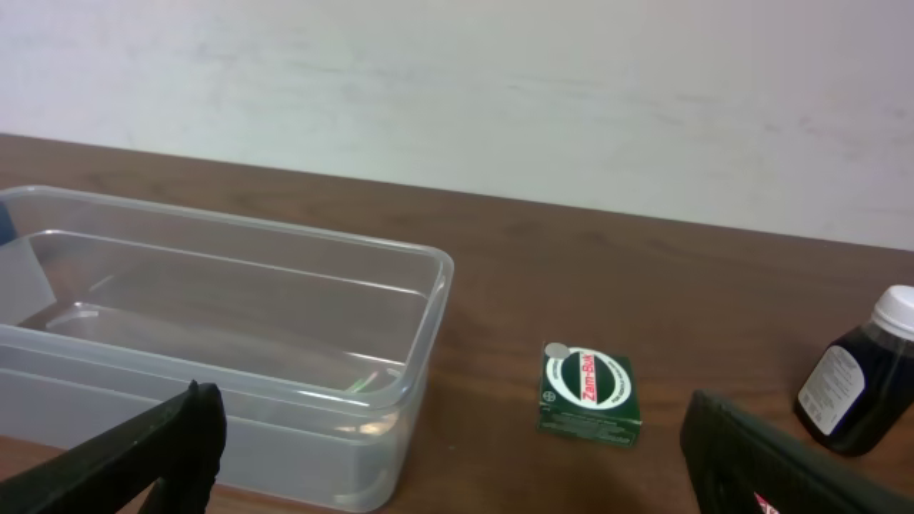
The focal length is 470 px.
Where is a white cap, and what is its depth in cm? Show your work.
Pixel: (896, 310)
Edge pixels: (893, 286), (893, 333)
Span in the image = 333 − 286 = 47 px
Real span ≈ 2.8 cm
Distance from the camera = focal length × real span / span in the image = 470 × 2.8 / 47 = 28.0 cm
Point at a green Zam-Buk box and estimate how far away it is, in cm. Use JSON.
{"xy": [586, 391], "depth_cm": 29.7}
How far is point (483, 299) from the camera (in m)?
0.420
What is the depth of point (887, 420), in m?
0.279
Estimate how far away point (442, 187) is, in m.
0.618
